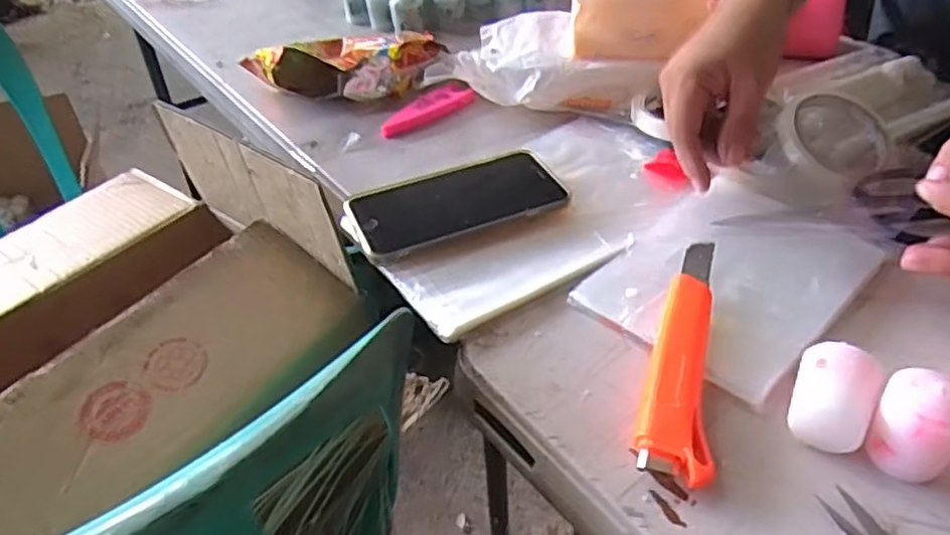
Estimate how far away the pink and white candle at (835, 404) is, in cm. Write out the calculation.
Edges: (851, 344), (816, 449)
True size across the line of sight ~ 5.6 cm
Size in pixels = sqrt((851 - 816)**2 + (449 - 344)**2) = 111 px
Focal length ~ 680 px
Distance from the camera = focal length * true size / size in pixels = 680 * 5.6 / 111 = 34.3 cm
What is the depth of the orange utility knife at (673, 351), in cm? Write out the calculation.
Edges: (692, 243), (694, 488)
True size across the line of sight ~ 13.9 cm
Size in pixels = sqrt((694 - 692)**2 + (488 - 243)**2) = 245 px
Distance from the camera = focal length * true size / size in pixels = 680 * 13.9 / 245 = 38.6 cm
